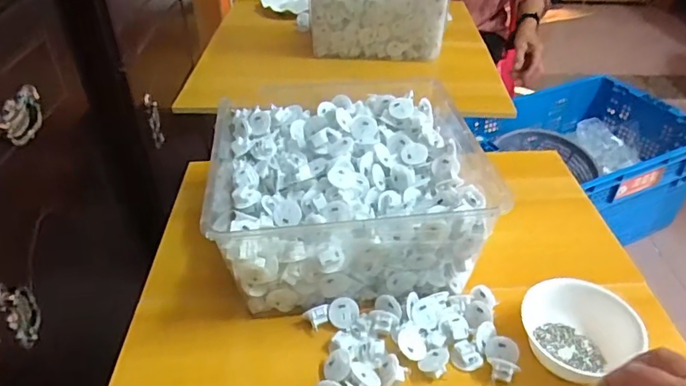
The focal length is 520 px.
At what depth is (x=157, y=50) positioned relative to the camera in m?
0.83

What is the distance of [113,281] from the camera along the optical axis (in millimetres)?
760

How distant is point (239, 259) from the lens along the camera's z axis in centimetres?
51.0

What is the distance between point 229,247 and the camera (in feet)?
1.67

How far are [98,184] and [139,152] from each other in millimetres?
90

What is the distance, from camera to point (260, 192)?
62.4 cm

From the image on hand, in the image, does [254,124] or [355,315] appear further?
[254,124]

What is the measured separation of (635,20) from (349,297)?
239.0 centimetres

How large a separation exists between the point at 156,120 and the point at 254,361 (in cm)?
41.2

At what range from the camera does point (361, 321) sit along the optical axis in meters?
0.56

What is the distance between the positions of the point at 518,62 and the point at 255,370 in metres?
0.94

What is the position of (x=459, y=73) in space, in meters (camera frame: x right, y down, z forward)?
(0.227, -0.233, 1.015)

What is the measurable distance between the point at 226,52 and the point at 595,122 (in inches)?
38.35

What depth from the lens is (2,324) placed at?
1.810ft

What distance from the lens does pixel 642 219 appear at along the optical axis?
1290 millimetres

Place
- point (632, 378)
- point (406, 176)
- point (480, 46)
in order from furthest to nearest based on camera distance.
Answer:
point (480, 46)
point (406, 176)
point (632, 378)

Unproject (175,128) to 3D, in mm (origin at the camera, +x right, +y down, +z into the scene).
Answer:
(-283, -109, 883)

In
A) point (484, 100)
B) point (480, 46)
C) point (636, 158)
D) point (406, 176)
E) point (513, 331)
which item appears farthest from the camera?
point (636, 158)

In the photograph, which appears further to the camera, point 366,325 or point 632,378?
point 366,325

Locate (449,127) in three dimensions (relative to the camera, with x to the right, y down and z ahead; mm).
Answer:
(137, -84, 670)

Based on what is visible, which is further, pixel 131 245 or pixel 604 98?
pixel 604 98

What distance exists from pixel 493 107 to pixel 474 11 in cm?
57.7

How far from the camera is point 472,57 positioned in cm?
103.3
